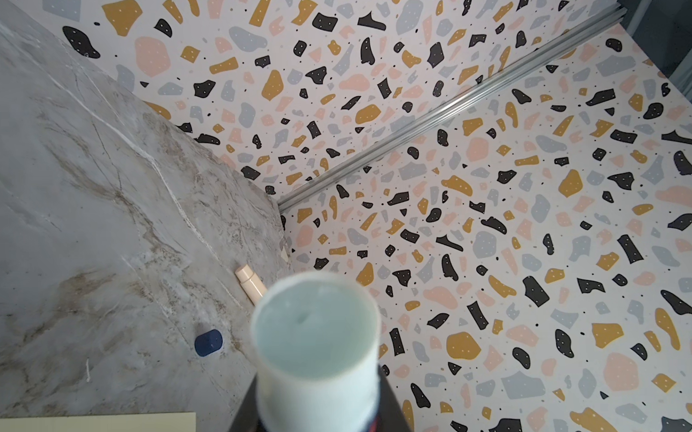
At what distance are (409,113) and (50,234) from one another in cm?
73.7

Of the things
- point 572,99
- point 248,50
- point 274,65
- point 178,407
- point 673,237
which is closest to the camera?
point 178,407

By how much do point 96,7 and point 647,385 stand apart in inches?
41.25

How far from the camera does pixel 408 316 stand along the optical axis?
0.727 m

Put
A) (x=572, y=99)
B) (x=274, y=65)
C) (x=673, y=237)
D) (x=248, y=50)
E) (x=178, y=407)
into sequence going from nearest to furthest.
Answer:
(x=178, y=407) → (x=248, y=50) → (x=274, y=65) → (x=673, y=237) → (x=572, y=99)

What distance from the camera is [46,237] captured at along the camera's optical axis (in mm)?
269

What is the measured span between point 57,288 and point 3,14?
0.309 metres

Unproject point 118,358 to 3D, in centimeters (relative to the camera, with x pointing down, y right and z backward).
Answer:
(13.0, -22.3, -28.7)

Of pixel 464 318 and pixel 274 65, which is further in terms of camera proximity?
pixel 464 318

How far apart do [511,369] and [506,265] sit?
0.642 feet

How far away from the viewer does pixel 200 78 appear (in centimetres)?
52.3

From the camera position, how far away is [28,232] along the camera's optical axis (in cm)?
25.6

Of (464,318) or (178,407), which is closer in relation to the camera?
(178,407)

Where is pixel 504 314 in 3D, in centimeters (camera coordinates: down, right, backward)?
(19.4, 33.3, -67.9)

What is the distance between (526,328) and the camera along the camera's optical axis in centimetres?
66.1

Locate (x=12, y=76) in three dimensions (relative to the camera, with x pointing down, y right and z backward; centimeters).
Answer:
(-14.0, -35.6, -29.9)

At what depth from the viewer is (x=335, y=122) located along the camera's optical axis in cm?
73.2

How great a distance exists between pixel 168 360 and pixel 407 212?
0.607 meters

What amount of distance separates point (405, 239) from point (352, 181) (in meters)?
0.215

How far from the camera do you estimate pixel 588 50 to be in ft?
2.525

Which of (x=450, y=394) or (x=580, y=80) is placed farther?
(x=580, y=80)

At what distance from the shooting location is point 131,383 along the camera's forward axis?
0.288 m

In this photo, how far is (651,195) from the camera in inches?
26.51
